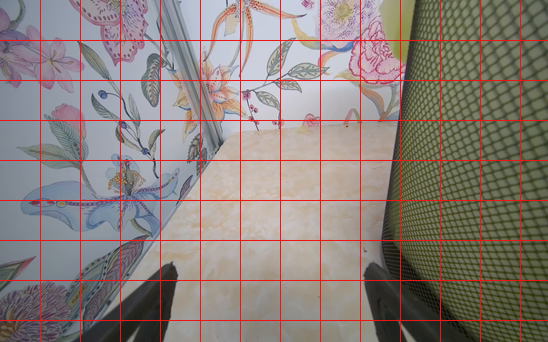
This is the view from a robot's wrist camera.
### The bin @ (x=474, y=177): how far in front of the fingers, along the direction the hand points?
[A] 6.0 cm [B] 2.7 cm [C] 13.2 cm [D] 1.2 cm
[B] 2.7 cm

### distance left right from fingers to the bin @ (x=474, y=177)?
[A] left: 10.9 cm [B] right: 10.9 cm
[B] right: 10.9 cm

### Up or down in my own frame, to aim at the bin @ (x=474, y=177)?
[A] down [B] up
[B] up

